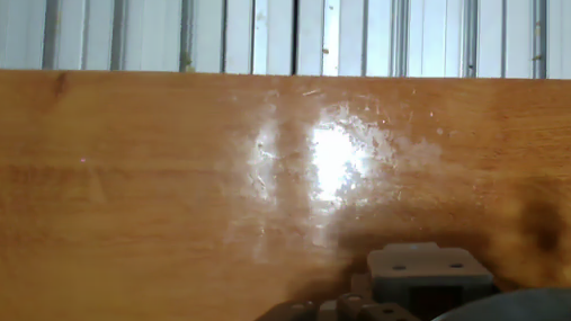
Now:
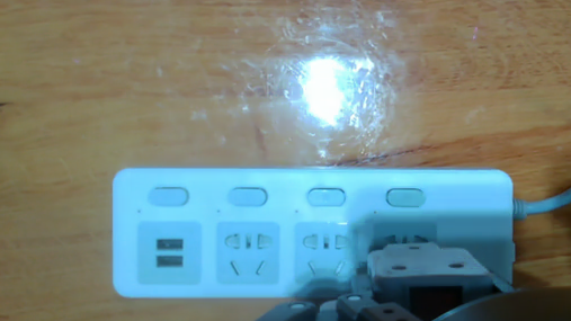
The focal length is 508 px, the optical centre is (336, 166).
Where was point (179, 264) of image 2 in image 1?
out of view
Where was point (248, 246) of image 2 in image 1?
out of view
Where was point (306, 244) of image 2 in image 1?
out of view
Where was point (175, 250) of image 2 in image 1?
out of view
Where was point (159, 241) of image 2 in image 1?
out of view
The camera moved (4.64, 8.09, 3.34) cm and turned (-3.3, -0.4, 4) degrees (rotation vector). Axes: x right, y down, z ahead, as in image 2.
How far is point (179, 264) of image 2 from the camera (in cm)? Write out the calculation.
In image 1: out of view, so can't triangulate
Depth by eye ~ 27.3 cm
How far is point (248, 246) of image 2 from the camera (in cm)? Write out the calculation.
In image 1: out of view, so can't triangulate
Depth by eye ~ 27.3 cm
